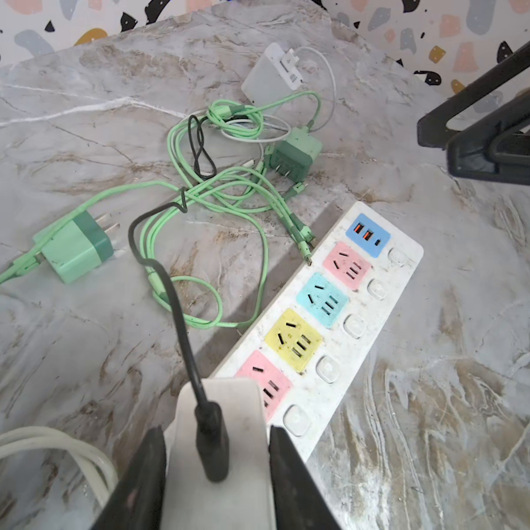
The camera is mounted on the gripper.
Query: Width of the flat white charger block @ 270,78 please.
Result: 5.5 cm
Query: For the mint green charger plug @ 73,252 and the white boxy charger plug @ 242,404, which is farther from the camera?
Result: the mint green charger plug
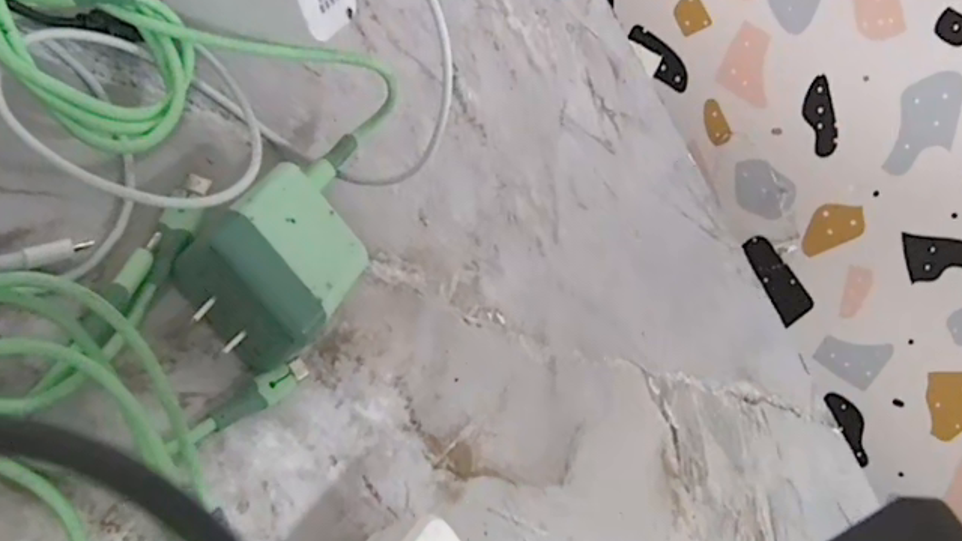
Query: Width of the mint green plug @ 284,263 please.
Result: 4.9 cm
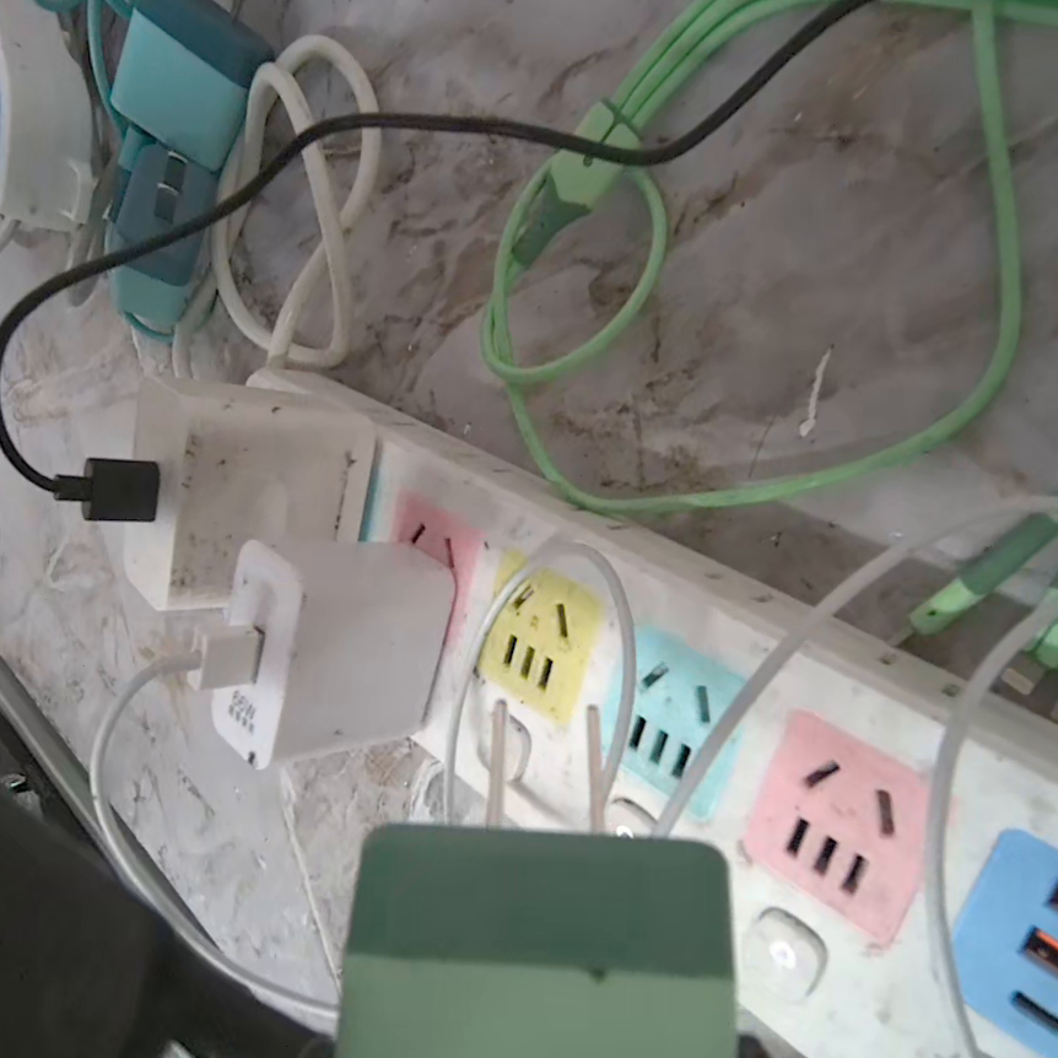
Query: Width of the white plug @ 341,656 please.
Result: 6.4 cm
